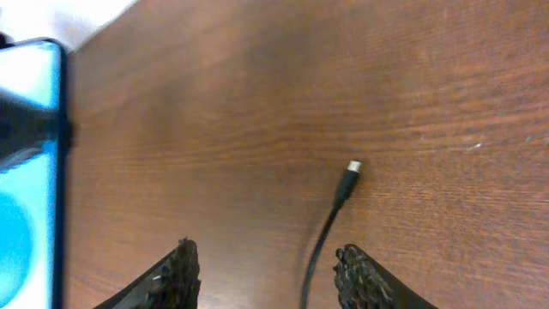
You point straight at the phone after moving 10.8 centimetres to the left and 2.9 centimetres up.
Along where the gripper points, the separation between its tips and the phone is 4.7 centimetres.
